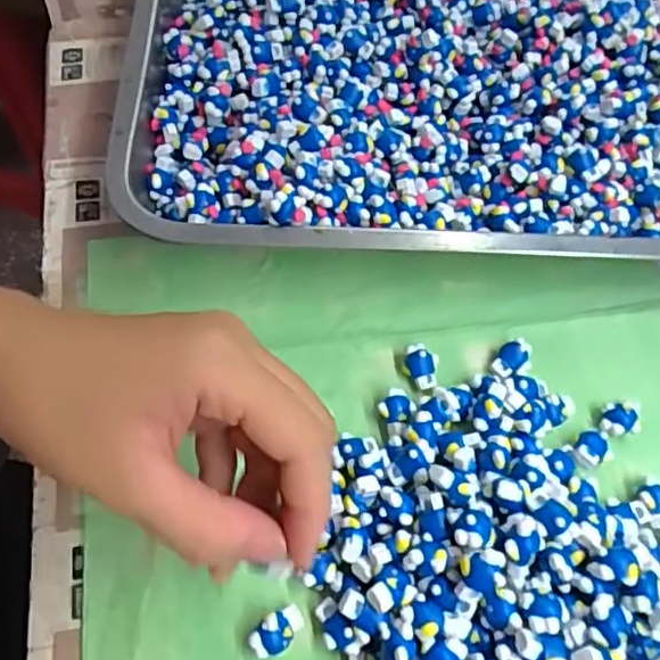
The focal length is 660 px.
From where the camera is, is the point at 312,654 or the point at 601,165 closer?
the point at 312,654

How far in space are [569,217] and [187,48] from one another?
0.749 feet

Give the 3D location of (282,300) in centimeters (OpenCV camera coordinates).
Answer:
(-2.4, -1.5, 32.7)

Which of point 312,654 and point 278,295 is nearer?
point 312,654

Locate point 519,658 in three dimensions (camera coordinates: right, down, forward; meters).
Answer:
(0.066, 0.115, 0.247)

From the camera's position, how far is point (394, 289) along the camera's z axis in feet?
1.107

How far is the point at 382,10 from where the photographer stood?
37.0cm

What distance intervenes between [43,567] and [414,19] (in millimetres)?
333

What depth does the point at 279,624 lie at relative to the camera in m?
0.265

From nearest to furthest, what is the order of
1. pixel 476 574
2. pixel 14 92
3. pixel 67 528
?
pixel 476 574
pixel 67 528
pixel 14 92

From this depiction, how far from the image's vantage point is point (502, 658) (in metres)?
0.249

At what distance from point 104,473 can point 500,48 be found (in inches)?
12.22

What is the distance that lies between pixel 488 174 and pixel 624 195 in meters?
0.073

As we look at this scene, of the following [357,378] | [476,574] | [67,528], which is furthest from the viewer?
[357,378]

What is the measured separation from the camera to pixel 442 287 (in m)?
0.340

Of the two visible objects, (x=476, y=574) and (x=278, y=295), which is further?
(x=278, y=295)

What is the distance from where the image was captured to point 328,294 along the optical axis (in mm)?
331

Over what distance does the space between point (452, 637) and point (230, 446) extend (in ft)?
0.353

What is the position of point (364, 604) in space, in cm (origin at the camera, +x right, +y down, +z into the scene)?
(1.3, 10.2, 26.0)

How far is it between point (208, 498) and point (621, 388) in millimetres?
218

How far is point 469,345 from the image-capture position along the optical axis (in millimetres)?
330

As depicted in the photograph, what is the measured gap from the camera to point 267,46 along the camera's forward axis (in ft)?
1.139

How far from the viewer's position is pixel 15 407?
0.670 ft
